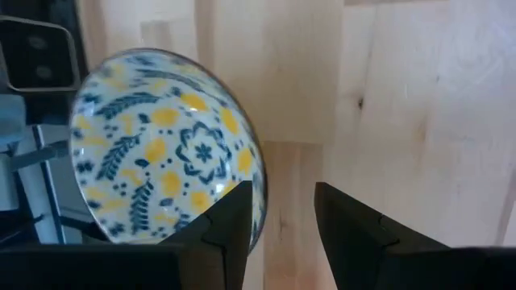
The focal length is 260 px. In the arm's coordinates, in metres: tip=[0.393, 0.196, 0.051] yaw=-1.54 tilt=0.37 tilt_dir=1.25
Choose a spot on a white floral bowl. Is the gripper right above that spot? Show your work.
White floral bowl: pixel (164, 144)
Going straight down, the gripper lands at: (310, 159)
Offset right in the image ≈ -0.087 m
Offset up in the image ≈ 0.008 m
Image right, in the arm's axes = (cos(yaw), sin(yaw)) = (cos(-1.54), sin(-1.54)) = (0.031, -1.000)
Image up, in the arm's axes = (-sin(yaw), cos(yaw)) = (1.000, 0.031)
Move = offset right · image right + offset up · image up = -0.087 · (0.031, -1.000) + 0.008 · (1.000, 0.031) = (0.005, 0.087) m
Goal = tip + move = (0.393, 0.196) + (0.005, 0.087) = (0.398, 0.283) m
Distance to move = √(0.005² + 0.087²) = 0.087 m
Lined up (within 0.02 m)? 0.087 ≥ 0.02, so no
